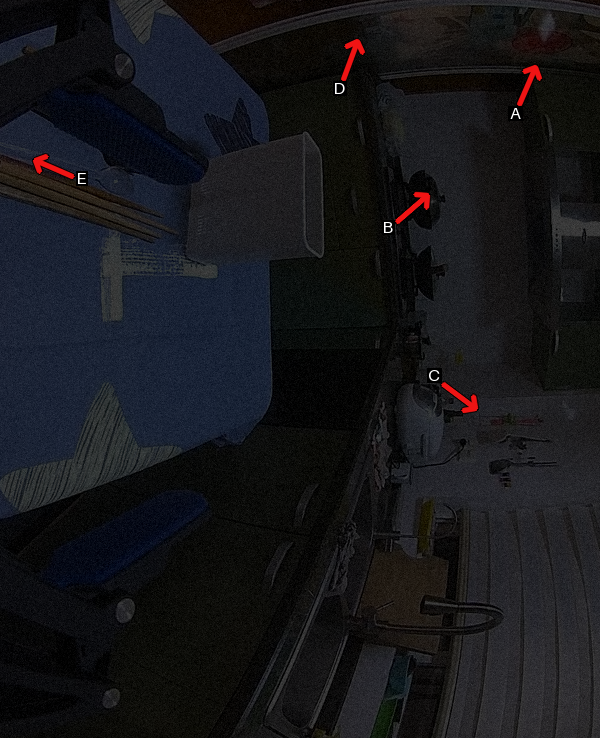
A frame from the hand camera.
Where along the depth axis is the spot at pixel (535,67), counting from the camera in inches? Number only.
43.9
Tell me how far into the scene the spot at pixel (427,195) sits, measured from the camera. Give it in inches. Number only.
63.9
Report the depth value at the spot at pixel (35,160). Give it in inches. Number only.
8.6
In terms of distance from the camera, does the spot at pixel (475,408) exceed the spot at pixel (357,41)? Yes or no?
Yes.
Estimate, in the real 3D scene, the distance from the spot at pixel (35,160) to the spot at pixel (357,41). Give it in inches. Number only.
57.4
